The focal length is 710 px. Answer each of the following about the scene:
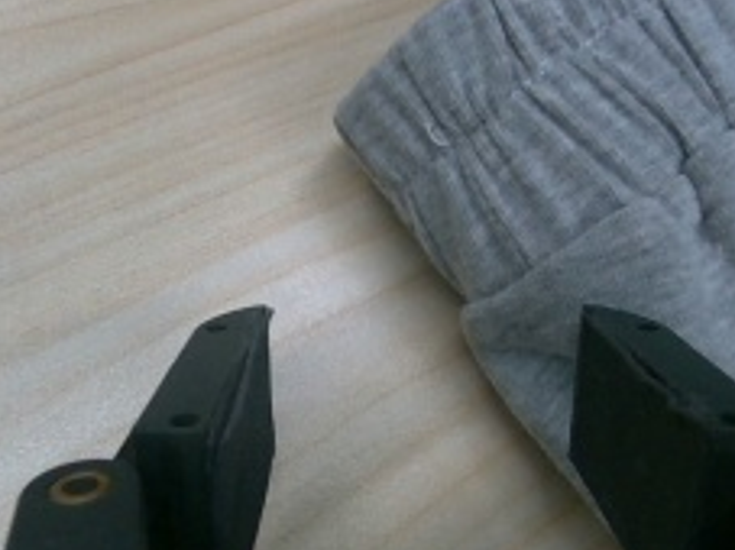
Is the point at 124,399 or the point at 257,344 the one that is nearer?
the point at 257,344

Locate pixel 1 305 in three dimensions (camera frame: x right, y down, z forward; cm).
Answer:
(-6.1, 0.5, 11.7)

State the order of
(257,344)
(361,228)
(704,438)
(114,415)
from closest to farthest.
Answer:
(704,438) < (257,344) < (114,415) < (361,228)

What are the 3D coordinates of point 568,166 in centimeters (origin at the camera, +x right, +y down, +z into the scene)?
(2.8, -1.5, 10.0)

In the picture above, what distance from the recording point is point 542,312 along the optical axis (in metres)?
0.101

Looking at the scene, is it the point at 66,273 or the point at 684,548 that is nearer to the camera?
the point at 684,548

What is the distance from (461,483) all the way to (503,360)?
0.031 metres

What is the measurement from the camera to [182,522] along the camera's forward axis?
0.225 ft

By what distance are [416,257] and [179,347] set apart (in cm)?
4.8

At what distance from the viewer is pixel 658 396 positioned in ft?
0.249

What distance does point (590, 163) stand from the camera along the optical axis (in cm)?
10.0

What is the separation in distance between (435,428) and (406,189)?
0.146 feet

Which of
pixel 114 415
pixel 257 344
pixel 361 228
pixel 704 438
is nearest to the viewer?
pixel 704 438

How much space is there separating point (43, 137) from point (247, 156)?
0.037 metres

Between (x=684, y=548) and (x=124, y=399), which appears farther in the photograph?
(x=124, y=399)

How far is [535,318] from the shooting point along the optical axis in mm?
101

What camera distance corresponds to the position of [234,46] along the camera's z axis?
0.482ft

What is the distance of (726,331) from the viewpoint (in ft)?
0.335

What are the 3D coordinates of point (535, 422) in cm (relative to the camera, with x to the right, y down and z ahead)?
(2.5, 2.2, 10.4)

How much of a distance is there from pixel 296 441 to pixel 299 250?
3.6cm

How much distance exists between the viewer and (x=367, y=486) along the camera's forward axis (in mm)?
120

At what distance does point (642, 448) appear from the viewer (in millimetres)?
78

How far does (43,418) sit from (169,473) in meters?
0.055
